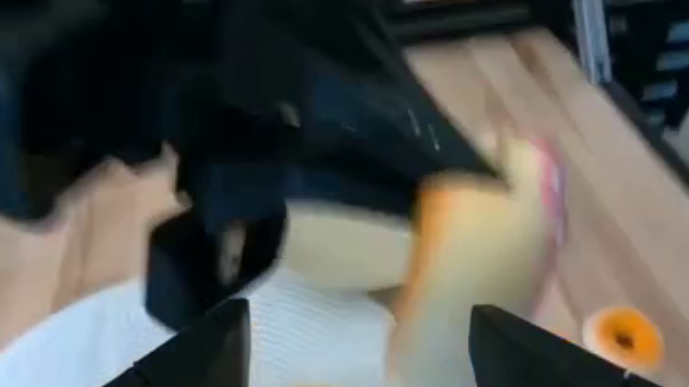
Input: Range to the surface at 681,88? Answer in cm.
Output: 74.0 cm
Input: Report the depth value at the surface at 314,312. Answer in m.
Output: 0.388 m
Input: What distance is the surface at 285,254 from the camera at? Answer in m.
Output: 0.418 m
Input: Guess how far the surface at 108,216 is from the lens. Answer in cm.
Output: 46.5 cm
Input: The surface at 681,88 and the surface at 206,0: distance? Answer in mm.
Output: 762 mm
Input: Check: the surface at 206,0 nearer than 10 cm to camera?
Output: no
